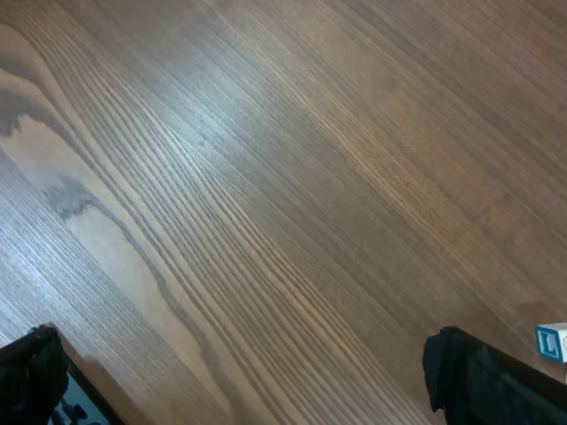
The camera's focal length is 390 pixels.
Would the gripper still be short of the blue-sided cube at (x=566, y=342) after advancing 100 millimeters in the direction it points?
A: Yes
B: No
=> A
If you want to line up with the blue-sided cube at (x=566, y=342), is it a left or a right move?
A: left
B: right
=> B
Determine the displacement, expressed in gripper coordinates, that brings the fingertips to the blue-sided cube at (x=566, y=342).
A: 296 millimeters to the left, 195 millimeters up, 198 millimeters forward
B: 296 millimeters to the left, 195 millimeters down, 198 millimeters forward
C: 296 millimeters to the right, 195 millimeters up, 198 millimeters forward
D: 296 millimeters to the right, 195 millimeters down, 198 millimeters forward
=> D
